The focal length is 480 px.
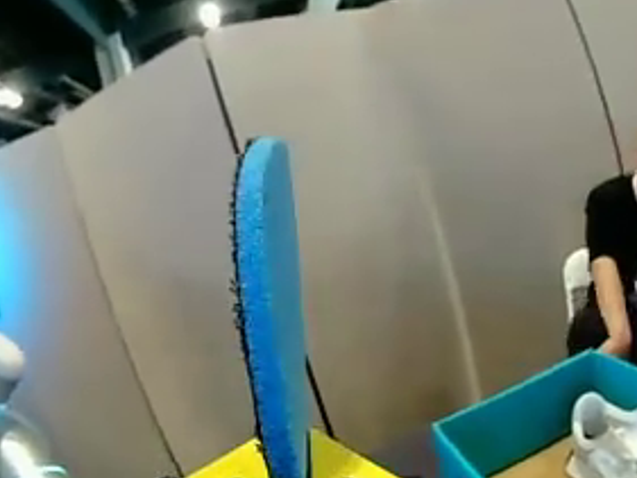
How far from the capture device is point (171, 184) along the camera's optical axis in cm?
162.5

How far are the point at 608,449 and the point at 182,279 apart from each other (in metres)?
1.50

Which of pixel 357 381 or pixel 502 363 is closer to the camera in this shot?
pixel 357 381

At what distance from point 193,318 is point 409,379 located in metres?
0.85

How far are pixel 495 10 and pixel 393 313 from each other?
1.24 m

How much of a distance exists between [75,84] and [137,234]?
4.89 metres

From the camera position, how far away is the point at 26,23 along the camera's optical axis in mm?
4533

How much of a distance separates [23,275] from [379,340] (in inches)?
58.92

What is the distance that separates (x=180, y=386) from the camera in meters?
1.82

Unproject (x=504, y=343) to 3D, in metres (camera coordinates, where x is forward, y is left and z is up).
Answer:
(1.825, -0.766, -0.421)

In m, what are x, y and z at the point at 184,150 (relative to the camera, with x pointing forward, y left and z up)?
(1.585, 0.458, 0.308)

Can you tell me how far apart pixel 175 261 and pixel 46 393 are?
0.92m

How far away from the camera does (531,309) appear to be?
1772mm

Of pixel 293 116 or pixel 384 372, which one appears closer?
pixel 293 116

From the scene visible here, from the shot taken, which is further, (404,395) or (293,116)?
(404,395)

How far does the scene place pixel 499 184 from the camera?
67.86 inches

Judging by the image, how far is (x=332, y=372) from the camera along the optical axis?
65.42 inches

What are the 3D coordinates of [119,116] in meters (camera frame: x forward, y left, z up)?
(1.637, 0.740, 0.465)

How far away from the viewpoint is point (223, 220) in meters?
1.59

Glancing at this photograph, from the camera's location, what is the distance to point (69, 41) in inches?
201.87

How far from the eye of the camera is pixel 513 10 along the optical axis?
159.5cm
